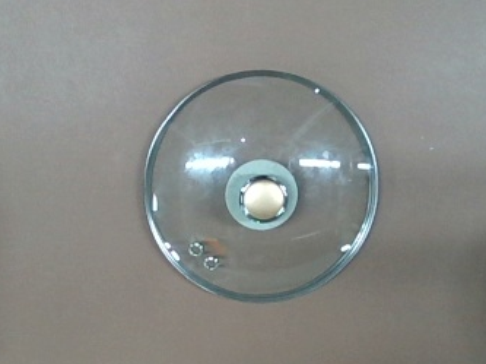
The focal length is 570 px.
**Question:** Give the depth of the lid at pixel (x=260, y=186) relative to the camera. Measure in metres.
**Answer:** I'd estimate 0.52 m.

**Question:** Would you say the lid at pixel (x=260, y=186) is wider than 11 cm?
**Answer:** Yes

